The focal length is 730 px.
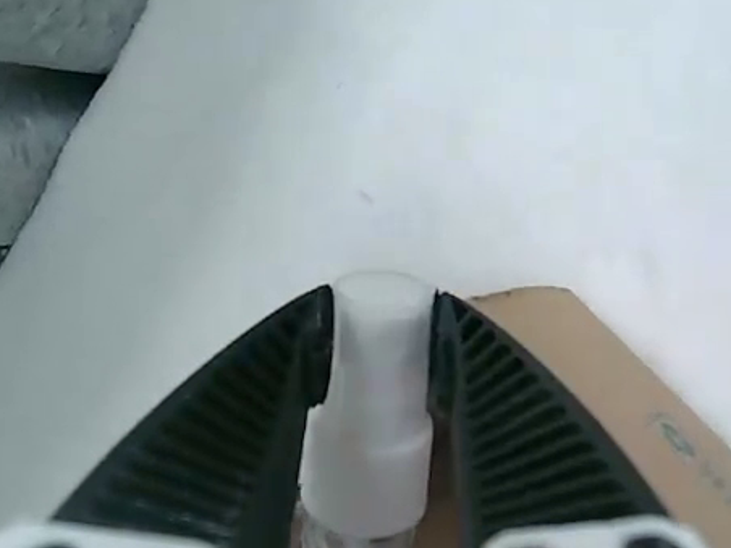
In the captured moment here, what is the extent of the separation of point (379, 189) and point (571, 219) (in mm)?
60

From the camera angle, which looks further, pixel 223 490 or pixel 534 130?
pixel 534 130

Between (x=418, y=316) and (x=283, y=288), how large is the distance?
0.11 m

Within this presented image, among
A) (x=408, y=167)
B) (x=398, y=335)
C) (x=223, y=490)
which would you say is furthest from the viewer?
(x=408, y=167)

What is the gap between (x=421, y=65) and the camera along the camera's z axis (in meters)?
0.20

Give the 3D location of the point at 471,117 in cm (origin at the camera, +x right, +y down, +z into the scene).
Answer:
(2.8, -4.2, 19.3)

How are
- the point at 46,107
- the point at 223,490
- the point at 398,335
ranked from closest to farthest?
1. the point at 223,490
2. the point at 398,335
3. the point at 46,107

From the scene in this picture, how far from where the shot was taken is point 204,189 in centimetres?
26.3

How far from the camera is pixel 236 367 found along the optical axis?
11.4 cm

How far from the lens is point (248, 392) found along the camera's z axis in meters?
0.11

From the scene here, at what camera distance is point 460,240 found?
0.648 ft

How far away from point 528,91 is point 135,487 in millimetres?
135

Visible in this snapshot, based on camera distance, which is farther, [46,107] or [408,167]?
[46,107]

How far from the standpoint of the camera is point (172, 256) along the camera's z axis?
27.6 centimetres

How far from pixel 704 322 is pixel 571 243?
0.114 ft

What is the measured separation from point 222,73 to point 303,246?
71mm

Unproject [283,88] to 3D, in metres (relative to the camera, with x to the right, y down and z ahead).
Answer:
(-0.027, -0.060, 0.236)

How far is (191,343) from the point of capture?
271 millimetres

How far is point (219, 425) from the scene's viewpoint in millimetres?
102

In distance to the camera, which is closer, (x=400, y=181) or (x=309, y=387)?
(x=309, y=387)

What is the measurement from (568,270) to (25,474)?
285 millimetres

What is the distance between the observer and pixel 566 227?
0.18 metres

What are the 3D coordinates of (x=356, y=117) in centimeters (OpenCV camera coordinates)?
(-0.3, -4.7, 21.8)
